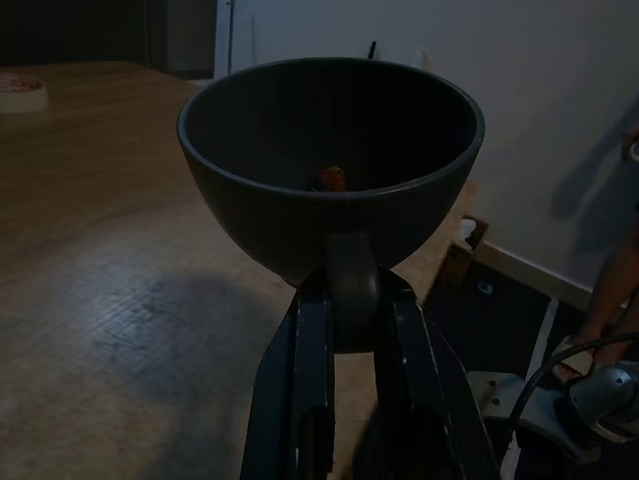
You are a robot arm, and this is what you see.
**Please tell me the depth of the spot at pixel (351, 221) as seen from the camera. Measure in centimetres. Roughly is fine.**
That's 10 centimetres.

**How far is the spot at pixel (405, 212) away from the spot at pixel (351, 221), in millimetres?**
They're about 14 millimetres apart.

